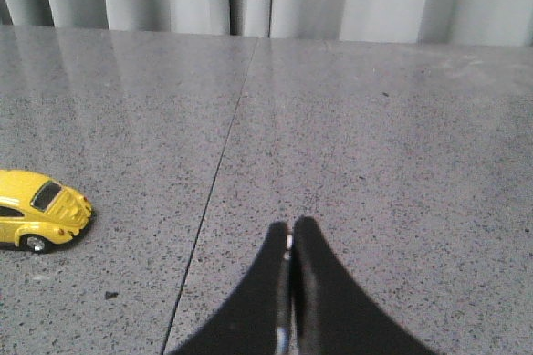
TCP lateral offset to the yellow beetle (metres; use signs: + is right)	-0.16
